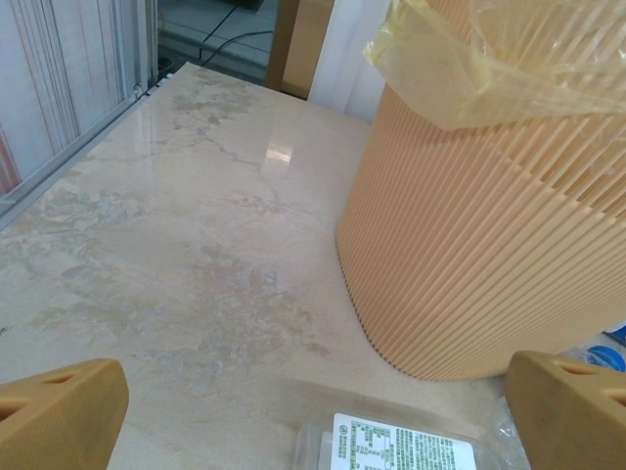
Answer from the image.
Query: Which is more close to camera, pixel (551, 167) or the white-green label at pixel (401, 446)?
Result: Pixel (551, 167)
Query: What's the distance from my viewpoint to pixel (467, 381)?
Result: Around 321 millimeters
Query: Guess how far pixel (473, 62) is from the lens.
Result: Around 167 millimeters
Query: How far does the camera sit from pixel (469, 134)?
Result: Around 193 millimeters
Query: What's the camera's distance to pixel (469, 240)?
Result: Around 211 millimeters
